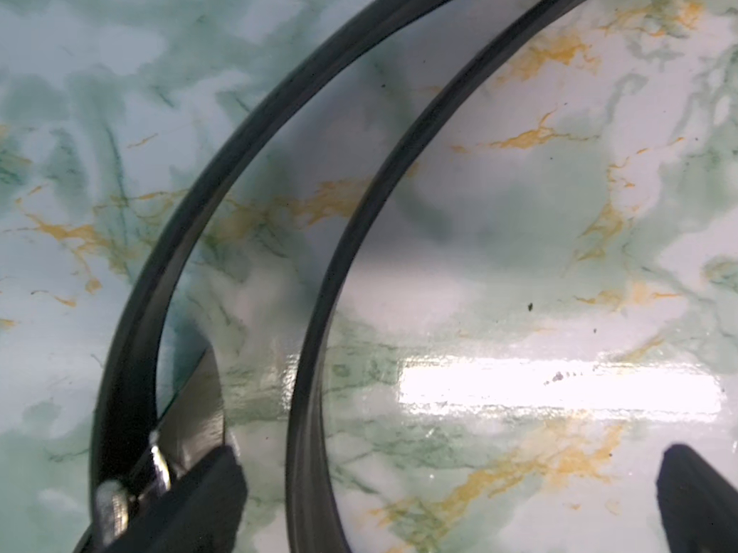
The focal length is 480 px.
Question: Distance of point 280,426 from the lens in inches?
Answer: 6.4

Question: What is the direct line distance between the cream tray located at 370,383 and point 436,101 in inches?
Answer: No cream tray in view

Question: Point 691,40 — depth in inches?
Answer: 4.7

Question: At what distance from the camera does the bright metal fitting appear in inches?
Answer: 4.8

